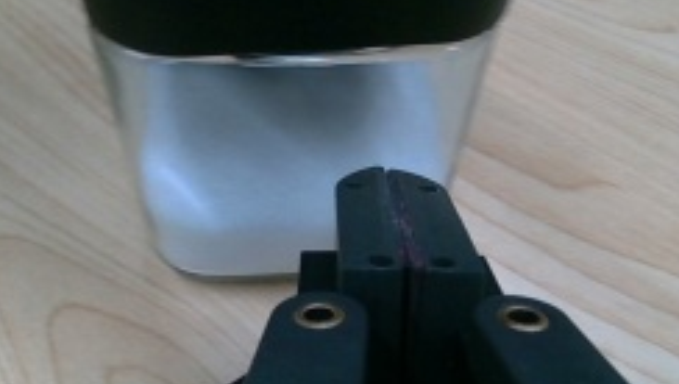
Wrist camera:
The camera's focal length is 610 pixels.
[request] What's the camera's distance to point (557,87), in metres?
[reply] 0.202 metres.
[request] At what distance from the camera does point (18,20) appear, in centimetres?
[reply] 21.1 centimetres.
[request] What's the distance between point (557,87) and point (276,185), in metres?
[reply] 0.120 metres.
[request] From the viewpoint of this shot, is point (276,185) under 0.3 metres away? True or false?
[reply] True.
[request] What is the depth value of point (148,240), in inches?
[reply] 5.9 inches.
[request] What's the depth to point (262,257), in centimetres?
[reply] 13.3 centimetres.
